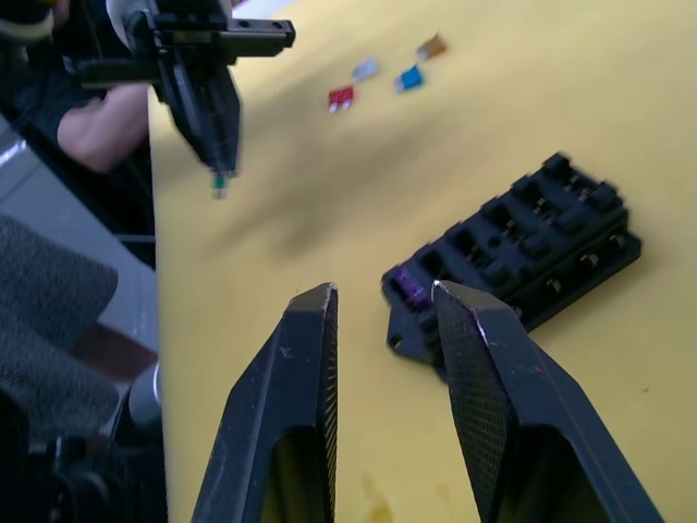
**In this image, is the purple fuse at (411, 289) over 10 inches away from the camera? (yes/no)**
No.

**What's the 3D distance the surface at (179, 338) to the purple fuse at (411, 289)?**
About 14.6 centimetres.

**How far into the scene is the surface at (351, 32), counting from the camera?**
About 36.8 centimetres.

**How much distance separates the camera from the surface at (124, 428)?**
About 36.7 centimetres.

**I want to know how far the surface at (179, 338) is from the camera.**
About 24.2 centimetres.

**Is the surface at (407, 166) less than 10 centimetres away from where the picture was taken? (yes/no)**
No.

